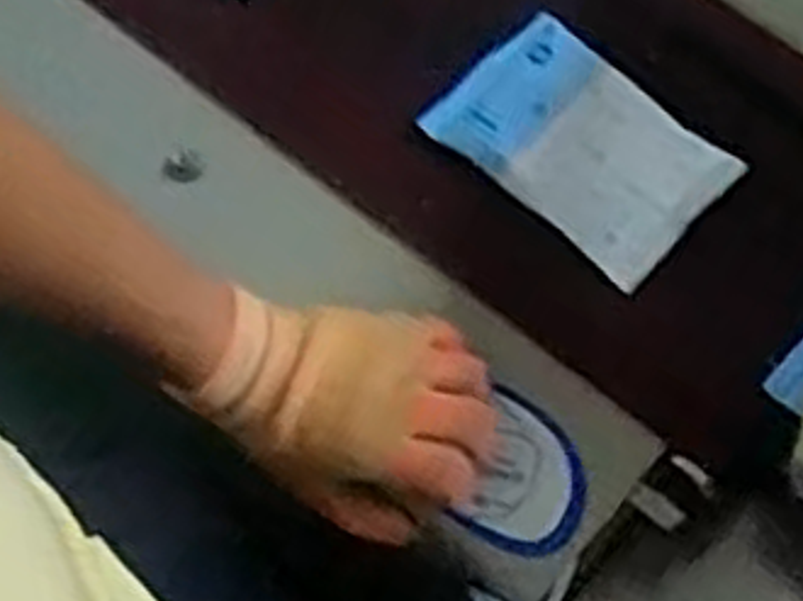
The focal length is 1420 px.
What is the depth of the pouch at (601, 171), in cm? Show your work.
Opposite edges: (475, 64), (688, 232)
Physical span ~ 13.1 cm
Span in the image = sqrt((688 - 475)**2 + (232 - 64)**2) = 271 px
Distance = focal length * physical span / span in the image = 1420 * 13.1 / 271 = 68.6 cm
